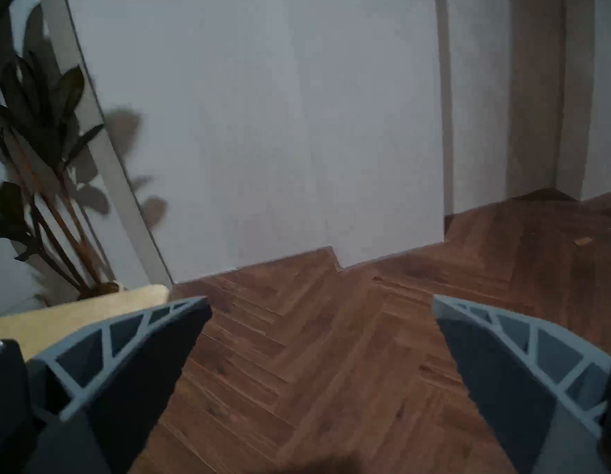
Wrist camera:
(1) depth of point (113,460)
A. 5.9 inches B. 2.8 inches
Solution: B. 2.8 inches
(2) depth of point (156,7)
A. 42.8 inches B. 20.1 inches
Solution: A. 42.8 inches
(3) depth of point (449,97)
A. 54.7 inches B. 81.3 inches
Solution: A. 54.7 inches
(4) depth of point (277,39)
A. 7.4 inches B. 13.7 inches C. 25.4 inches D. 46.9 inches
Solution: D. 46.9 inches
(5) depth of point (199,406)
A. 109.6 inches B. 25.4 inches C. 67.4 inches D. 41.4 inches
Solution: D. 41.4 inches
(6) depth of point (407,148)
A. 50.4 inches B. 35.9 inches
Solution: A. 50.4 inches
